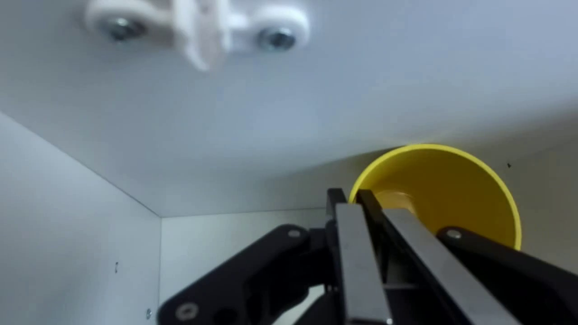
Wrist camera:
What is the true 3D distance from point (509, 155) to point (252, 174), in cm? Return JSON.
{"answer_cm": 14.1}

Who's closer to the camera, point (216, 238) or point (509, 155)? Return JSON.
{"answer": "point (509, 155)"}

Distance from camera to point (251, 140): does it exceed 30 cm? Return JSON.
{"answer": false}

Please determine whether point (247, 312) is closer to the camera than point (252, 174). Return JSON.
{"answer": true}

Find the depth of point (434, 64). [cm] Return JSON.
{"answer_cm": 9.0}

